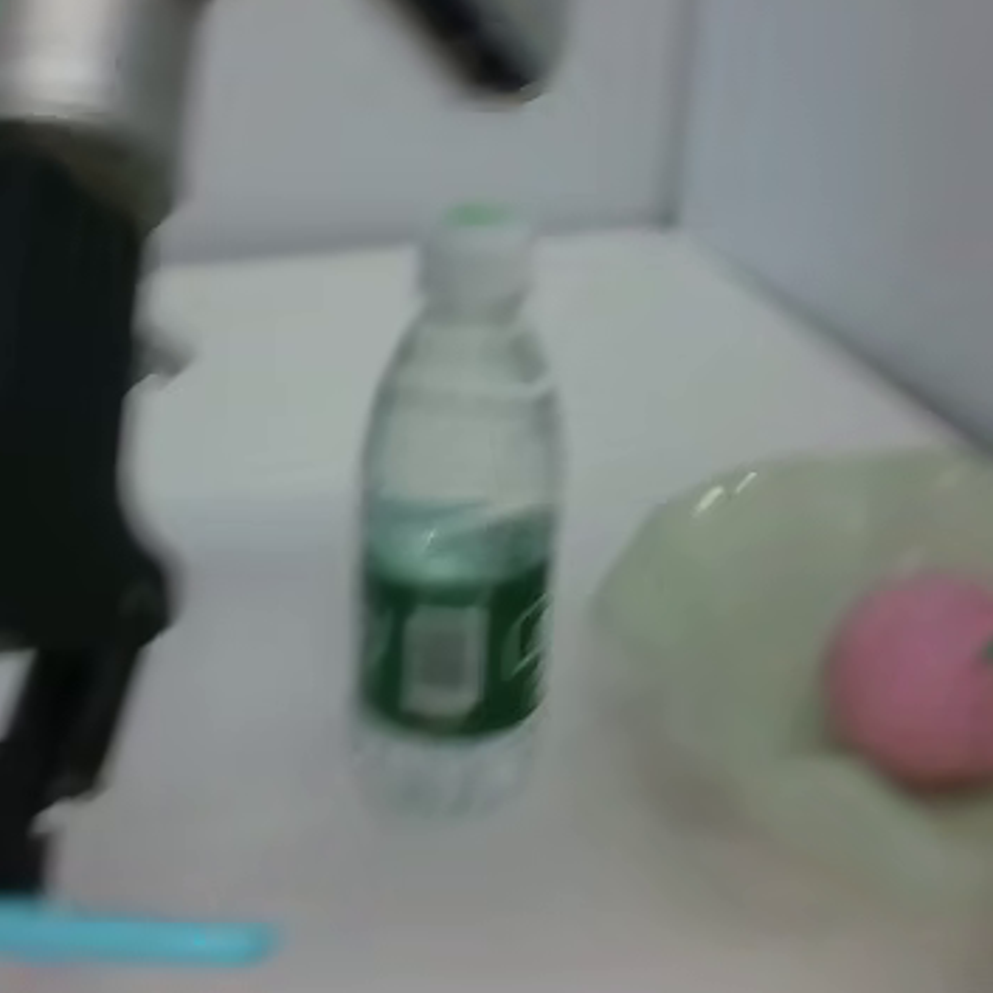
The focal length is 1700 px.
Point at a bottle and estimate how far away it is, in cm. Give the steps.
Pixel: (465, 428)
Opposite edges: (364, 507), (555, 516)
Size in the image = √((555 − 364)² + (516 − 507)²) = 191 px
Actual size ≈ 5.5 cm
Distance from the camera = focal length × actual size ÷ size in the image = 1700 × 5.5 ÷ 191 = 49.0 cm
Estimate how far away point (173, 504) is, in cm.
69.0
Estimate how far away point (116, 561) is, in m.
0.382
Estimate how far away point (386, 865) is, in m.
0.501
